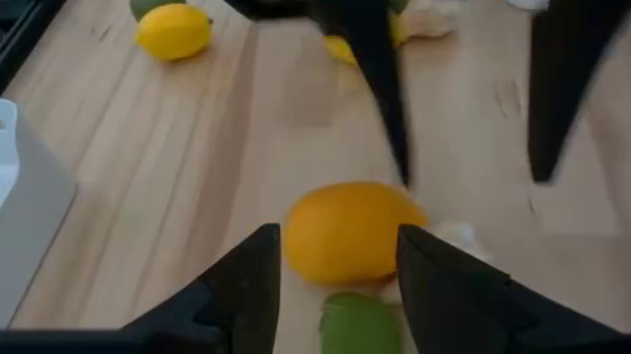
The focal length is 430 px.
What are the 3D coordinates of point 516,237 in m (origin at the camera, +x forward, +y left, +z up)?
(0.265, -0.122, -0.037)

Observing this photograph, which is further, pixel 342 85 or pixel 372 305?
pixel 342 85

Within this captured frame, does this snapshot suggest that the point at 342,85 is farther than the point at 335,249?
Yes

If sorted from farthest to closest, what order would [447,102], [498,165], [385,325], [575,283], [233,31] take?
[233,31] > [447,102] > [498,165] > [575,283] > [385,325]

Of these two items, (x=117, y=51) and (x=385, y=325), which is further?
(x=117, y=51)

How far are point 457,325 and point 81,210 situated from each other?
32.4cm

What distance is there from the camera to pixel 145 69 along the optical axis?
40.6 centimetres

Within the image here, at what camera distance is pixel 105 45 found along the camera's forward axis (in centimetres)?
43.8

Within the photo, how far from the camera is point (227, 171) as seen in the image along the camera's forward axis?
1.066ft

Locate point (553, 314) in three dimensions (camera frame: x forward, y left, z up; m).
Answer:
(0.064, -0.035, -0.020)

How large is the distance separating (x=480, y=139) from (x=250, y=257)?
10.32 inches

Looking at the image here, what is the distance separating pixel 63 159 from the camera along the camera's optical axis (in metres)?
0.358

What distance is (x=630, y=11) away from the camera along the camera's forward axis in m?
0.144

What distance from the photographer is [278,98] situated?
14.10 inches

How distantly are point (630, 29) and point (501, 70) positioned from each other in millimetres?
109

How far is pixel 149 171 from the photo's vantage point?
33.7cm

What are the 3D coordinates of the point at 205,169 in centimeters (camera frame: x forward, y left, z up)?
(33.0, 8.5, 0.6)

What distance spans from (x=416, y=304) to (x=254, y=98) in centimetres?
29.5

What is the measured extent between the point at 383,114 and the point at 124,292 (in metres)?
0.216

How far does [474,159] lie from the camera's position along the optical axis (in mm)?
299

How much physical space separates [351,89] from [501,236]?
0.162m

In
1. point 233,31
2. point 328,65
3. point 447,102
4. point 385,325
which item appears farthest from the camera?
point 233,31

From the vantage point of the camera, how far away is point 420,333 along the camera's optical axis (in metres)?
0.091
